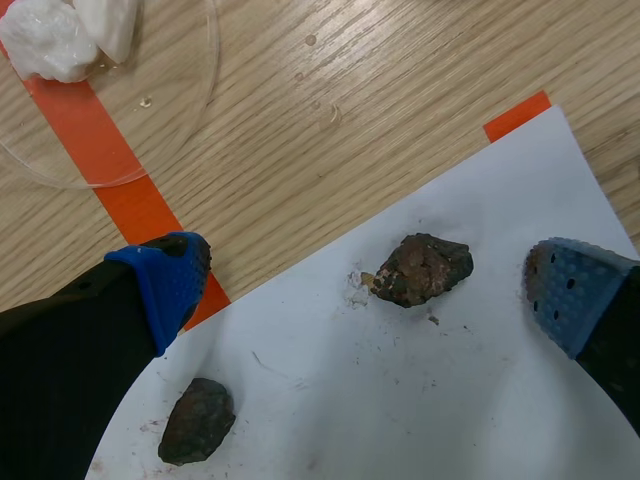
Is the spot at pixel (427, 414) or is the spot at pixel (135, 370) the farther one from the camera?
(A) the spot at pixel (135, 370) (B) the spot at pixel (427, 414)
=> B
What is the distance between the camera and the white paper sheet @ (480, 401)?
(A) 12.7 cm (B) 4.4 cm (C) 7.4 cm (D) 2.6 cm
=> A
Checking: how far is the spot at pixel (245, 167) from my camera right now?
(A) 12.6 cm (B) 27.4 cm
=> A
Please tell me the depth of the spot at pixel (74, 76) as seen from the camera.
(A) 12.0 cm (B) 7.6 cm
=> A
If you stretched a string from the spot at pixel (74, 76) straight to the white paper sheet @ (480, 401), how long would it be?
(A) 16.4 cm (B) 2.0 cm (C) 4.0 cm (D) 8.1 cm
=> A
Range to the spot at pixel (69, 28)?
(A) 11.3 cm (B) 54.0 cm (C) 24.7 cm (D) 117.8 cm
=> A
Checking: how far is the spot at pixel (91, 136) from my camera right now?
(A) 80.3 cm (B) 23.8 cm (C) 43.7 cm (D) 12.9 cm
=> D
